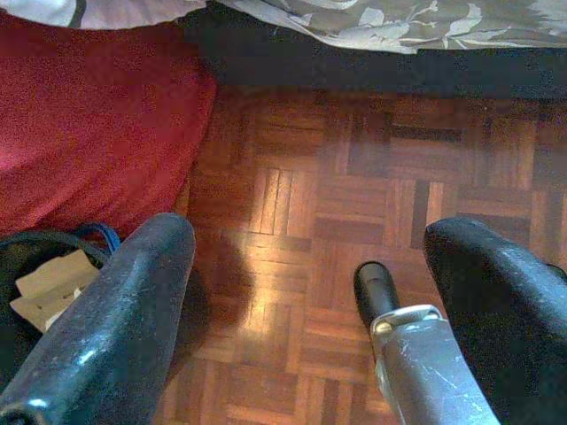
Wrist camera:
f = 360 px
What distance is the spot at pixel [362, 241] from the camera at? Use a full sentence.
From where the picture was taken, the spot at pixel [362, 241] is about 65.2 centimetres away.
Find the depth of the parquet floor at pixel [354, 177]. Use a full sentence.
Along the camera's viewing axis, the parquet floor at pixel [354, 177] is 66.1 centimetres out.
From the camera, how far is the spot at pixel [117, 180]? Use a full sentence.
The spot at pixel [117, 180] has a depth from the camera of 51.8 centimetres.
